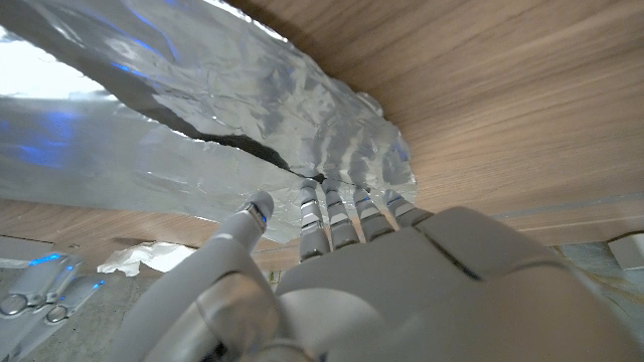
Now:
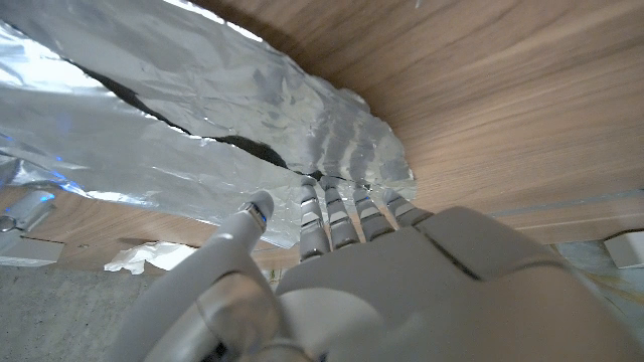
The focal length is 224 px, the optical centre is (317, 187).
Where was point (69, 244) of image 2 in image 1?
[59, 245]
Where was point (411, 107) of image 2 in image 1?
[418, 107]
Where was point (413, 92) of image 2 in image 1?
[421, 91]
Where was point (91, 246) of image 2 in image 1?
[82, 247]
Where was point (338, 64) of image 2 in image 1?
[349, 62]
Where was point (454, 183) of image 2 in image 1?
[455, 185]
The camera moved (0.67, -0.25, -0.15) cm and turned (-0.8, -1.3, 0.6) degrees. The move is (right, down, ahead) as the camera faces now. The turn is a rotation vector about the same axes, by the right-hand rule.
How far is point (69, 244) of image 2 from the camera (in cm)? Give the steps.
In image 1: (59, 245)
Lens distortion: small
Corrected for the turn = (59, 245) rotated by (0.8, 1.3, -0.6) degrees = (72, 243)
Parallax in x = 72 - 69 = 3 px, too small to triangulate
Estimated depth ≈ 38.5 cm
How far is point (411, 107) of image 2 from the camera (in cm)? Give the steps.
In image 1: (418, 107)
Lens distortion: small
Corrected for the turn = (418, 107) rotated by (0.8, 1.3, -0.6) degrees = (424, 101)
Parallax in x = 424 - 411 = 13 px
Pixels from centre = 424 - 317 = 107 px
Depth = (focal length * move right - pixels from centre * move ahead) / parallax = (224 * 0.67 - 107 * (-0.15)) / 13 = (150.08 - (-16.05)) / 13 = 166.13 / 13 = 12.8 cm
